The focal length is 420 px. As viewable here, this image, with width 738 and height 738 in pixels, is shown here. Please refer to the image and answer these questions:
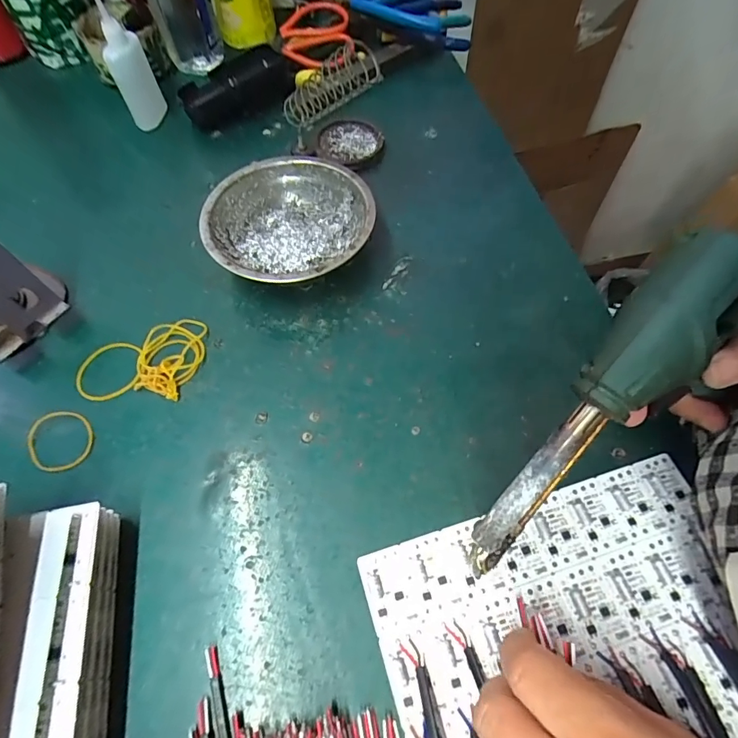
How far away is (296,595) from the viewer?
0.233 meters

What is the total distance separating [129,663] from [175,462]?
10.5cm

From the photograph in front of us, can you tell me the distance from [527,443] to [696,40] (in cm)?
79.4

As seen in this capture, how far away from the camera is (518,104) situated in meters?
0.643

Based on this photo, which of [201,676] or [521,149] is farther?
[521,149]

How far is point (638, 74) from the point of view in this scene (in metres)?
0.663

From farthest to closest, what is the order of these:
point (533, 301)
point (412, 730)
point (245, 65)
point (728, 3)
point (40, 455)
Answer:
point (728, 3)
point (245, 65)
point (533, 301)
point (40, 455)
point (412, 730)

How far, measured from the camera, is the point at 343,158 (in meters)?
0.391

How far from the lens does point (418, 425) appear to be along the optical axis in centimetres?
28.0

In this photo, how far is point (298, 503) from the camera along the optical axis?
0.839 feet

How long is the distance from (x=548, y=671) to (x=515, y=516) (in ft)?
0.193

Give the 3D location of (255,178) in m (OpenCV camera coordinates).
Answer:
(-0.092, -0.153, 0.340)

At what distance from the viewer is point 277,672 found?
216 mm

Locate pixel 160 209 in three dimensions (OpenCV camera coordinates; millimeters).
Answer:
(-183, -140, 371)

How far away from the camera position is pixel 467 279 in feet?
1.099

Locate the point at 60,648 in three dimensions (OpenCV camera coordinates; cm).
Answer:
(-14.2, 12.8, 19.4)

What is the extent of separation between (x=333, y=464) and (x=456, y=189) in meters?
0.268

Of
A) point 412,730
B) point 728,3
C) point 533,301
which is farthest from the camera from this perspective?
point 728,3

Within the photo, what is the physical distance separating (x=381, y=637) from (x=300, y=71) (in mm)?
486

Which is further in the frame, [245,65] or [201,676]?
[245,65]

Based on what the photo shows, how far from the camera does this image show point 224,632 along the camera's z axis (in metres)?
0.224

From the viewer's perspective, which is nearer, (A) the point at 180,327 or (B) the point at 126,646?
(B) the point at 126,646

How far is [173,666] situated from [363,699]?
9.8cm
